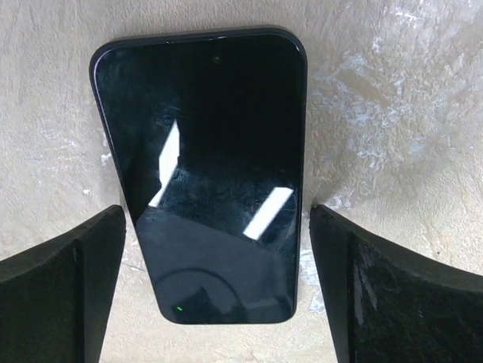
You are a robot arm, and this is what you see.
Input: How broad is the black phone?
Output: My estimate is 72 mm.
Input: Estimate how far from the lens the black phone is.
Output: Around 119 mm.
